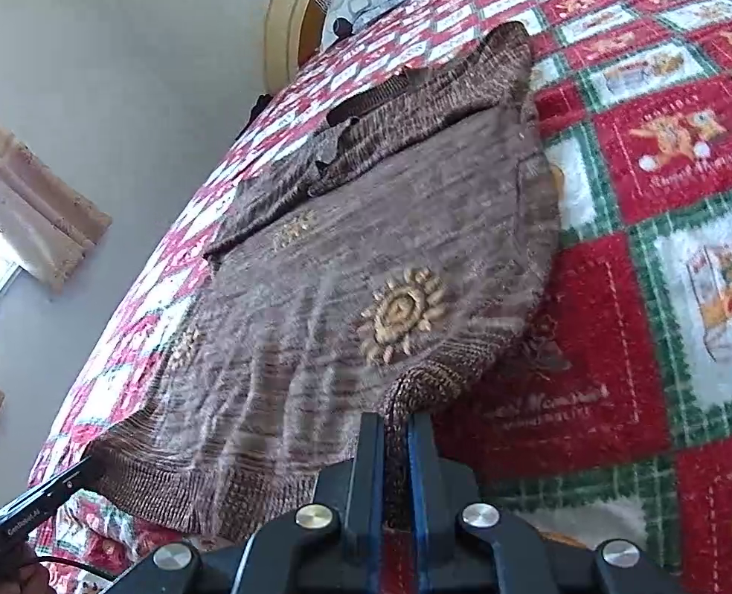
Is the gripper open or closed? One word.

Closed

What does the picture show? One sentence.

A gripper is pinching the edge of a brown knitted sweater laid out on a bed.

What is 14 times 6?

It is 84.

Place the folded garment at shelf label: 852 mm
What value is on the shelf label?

852 mm

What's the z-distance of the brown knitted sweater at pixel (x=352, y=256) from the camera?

Seen from the camera, the brown knitted sweater at pixel (x=352, y=256) lies at a depth of 31.4 cm.

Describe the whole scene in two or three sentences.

A brown knitted sweater with sun-like flower decorations lies on a bed with a red, white and green patchwork-style cover. A dark gripper in front holds its hem, and another dark tool is at the lower left corner of the garment. Behind the bed are a plain pale wall, part of a curtain and a wooden headboard.

